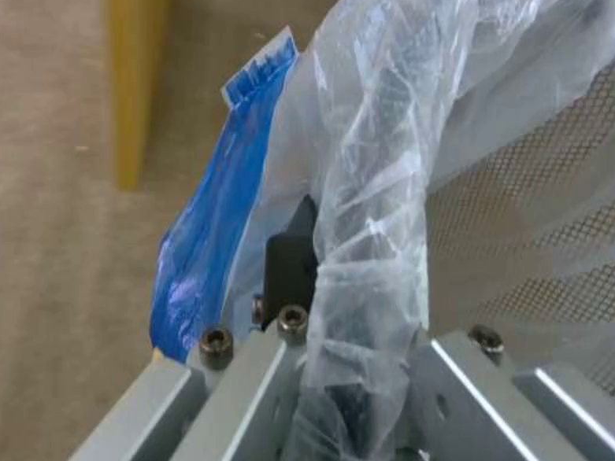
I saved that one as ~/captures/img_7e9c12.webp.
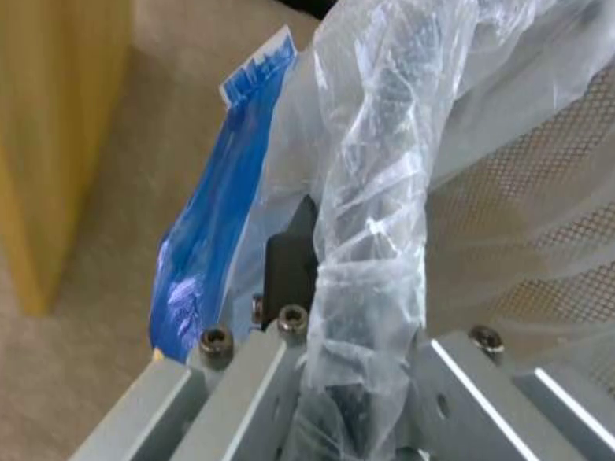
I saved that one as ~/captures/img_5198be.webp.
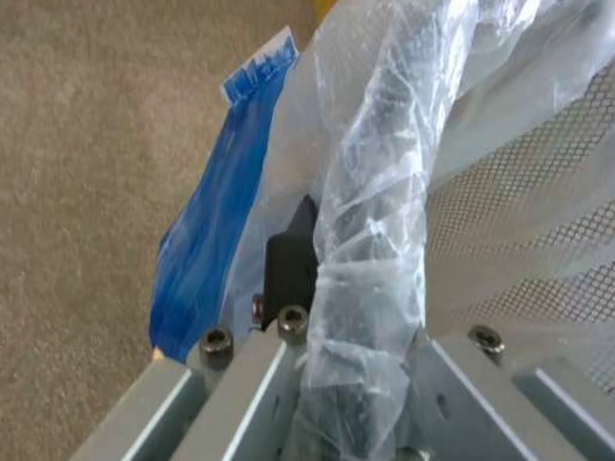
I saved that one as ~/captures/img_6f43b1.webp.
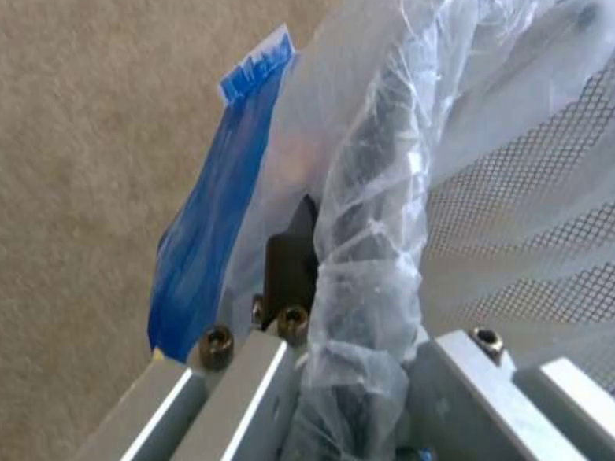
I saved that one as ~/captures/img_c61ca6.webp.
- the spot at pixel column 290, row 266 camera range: 12.2 centimeters
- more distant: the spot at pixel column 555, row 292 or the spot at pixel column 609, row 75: the spot at pixel column 555, row 292
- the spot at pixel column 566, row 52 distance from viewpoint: 15.1 centimeters
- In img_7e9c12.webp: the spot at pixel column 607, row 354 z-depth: 20.6 centimeters
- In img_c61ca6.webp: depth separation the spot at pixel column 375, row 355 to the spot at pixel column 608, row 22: 5.2 centimeters
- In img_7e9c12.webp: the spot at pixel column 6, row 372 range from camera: 38.4 centimeters
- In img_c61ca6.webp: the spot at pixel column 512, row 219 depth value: 21.8 centimeters
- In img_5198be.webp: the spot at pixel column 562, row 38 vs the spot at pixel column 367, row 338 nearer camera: the spot at pixel column 367, row 338
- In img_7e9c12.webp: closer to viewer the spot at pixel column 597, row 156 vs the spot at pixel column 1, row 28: the spot at pixel column 597, row 156
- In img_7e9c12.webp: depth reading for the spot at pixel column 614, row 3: 14.2 centimeters
